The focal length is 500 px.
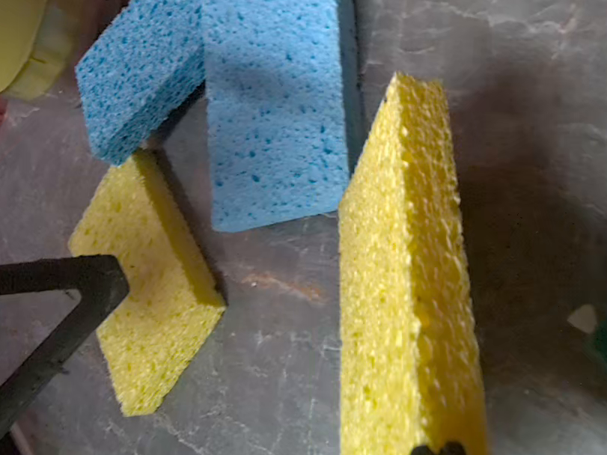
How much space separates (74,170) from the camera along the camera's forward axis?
1.319ft

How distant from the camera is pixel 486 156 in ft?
0.565

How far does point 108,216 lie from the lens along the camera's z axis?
0.327m

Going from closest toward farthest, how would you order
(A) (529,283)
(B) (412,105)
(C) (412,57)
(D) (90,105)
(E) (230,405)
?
1. (B) (412,105)
2. (A) (529,283)
3. (C) (412,57)
4. (E) (230,405)
5. (D) (90,105)

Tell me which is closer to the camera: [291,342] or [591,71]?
[591,71]

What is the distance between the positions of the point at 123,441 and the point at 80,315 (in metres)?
0.139

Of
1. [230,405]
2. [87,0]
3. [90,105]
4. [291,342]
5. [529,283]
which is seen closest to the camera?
[529,283]

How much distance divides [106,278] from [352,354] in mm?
100

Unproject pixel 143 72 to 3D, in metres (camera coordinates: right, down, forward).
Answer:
(-0.084, -0.081, 0.304)

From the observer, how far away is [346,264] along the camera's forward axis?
17.4 centimetres

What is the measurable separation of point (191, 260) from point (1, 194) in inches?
11.24

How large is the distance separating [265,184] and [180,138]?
0.344 feet

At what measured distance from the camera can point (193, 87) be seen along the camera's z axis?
0.298m

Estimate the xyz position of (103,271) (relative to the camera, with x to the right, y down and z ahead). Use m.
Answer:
(-0.068, 0.014, 0.206)

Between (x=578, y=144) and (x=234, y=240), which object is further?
(x=234, y=240)

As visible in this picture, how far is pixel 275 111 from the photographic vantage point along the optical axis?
0.230 m

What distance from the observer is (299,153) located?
220 mm

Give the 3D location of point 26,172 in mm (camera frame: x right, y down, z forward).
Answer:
(-209, -43, 459)

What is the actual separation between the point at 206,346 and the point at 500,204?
0.169 meters

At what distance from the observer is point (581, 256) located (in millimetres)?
145

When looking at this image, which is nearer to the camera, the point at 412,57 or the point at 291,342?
the point at 412,57

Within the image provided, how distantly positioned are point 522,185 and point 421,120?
0.171 feet

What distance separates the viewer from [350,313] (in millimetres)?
161
